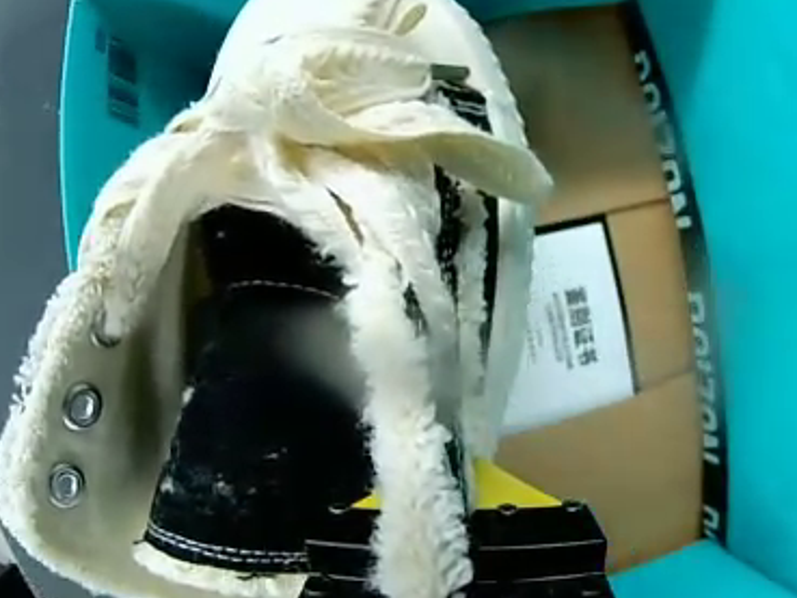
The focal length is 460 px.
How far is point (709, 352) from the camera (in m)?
0.247
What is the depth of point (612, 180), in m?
0.259
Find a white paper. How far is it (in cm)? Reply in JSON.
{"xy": [575, 368], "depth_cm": 26.5}
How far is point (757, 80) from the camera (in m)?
0.163
